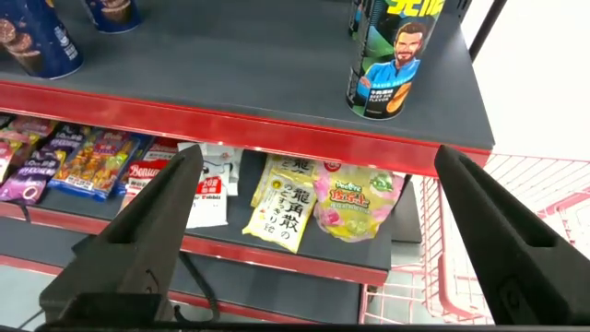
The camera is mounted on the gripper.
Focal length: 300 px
Tell me how far into the scene the packets at [295, 199] sits, measured from the camera.
A) 16.9 cm
B) 72.2 cm
C) 34.9 cm
D) 8.2 cm
Answer: B)
Is the point at [88, 151] located more distant from the camera compared to the point at [265, 290]?
A) Yes
B) No
Answer: B)
depth of the point at [128, 57]
A) 58.9 cm
B) 39.9 cm
Answer: B)
